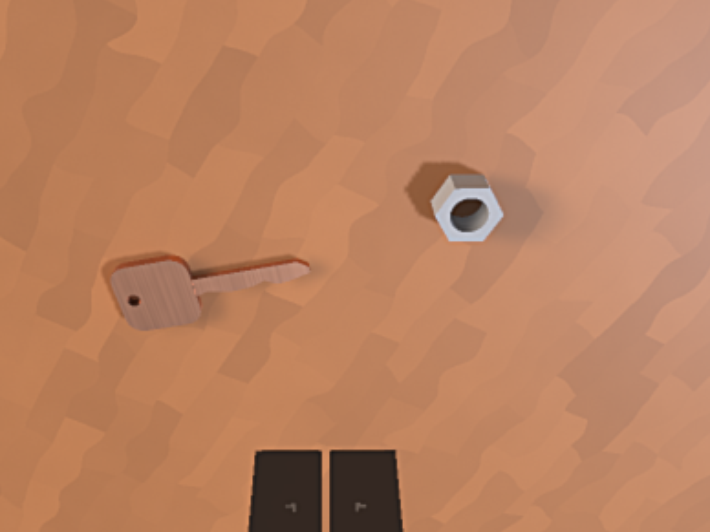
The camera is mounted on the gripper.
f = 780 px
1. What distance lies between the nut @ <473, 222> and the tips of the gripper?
About 11.6cm.
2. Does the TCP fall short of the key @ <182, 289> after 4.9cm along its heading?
Yes.
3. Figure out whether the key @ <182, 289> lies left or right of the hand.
Left.
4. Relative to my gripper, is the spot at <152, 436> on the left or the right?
Left.
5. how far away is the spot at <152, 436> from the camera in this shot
About 25.9cm.
